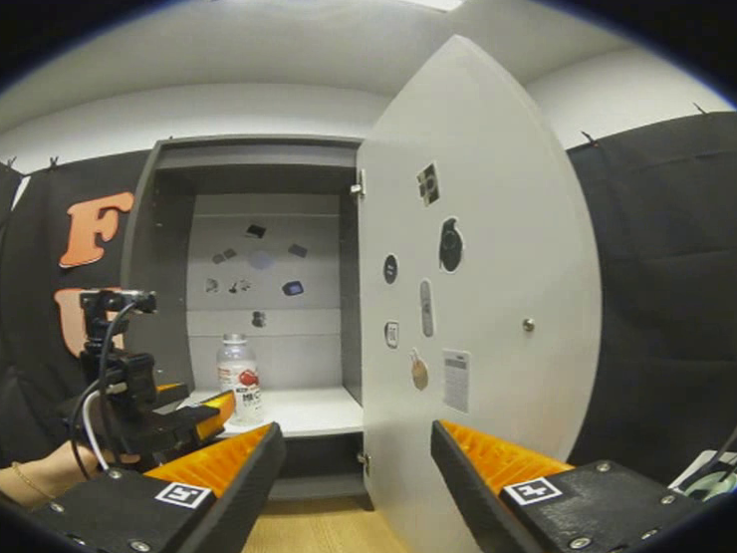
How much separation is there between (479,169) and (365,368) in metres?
0.395

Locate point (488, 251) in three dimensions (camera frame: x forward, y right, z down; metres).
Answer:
(0.203, 0.081, -0.020)

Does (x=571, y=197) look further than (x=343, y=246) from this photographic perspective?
No

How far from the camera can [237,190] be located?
74.6 centimetres

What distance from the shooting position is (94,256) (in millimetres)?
682

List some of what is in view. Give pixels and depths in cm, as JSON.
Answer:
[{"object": "door", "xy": [481, 339], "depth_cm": 20.3}, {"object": "cabinet", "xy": [167, 269], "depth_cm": 57.0}]

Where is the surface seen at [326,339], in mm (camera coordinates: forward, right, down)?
(807, -110, 186)

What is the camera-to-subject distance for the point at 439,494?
23.2cm

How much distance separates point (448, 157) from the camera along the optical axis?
0.253 metres

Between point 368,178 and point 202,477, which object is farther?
point 368,178

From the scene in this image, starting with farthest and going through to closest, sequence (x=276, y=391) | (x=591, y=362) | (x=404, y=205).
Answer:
1. (x=276, y=391)
2. (x=404, y=205)
3. (x=591, y=362)

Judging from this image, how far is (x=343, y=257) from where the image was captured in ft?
2.579

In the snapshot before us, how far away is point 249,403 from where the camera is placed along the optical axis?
470mm

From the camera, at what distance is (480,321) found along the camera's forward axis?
0.676 ft

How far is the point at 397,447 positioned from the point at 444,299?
237mm

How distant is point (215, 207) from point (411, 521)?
2.916 feet

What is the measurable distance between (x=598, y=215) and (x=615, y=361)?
0.527 m

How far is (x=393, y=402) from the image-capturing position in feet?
1.184
